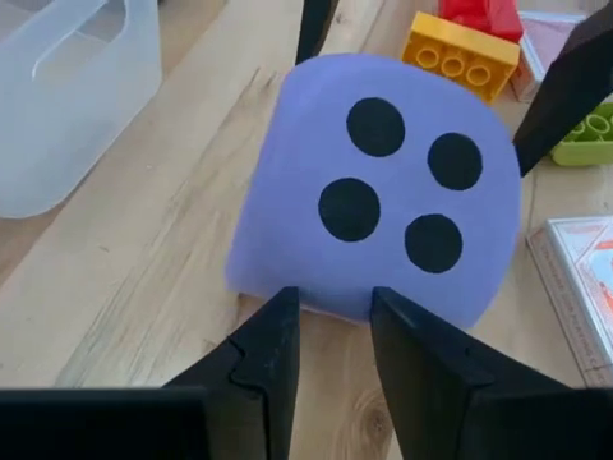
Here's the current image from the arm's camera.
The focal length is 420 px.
1. Suppose a robot must pull the yellow brick at (451, 50), not push it, so it lines up with the image centre. Which side of the yellow brick at (451, 50) should the gripper hold, left or right?
Left
2. Suppose a camera move to centre the white bin at (26, 76) is too large. Which side of centre will the white bin at (26, 76) end up on, left or right?
Right
3. With 12 o'clock as straight ahead, which is closer to the direction of the white bin at (26, 76) for a viewer at the camera looking where it looks: 9 o'clock or 3 o'clock?
9 o'clock
4. Would a gripper entering from the left border of the photo reach the yellow brick at (451, 50) sooner than one entering from the right border?
No
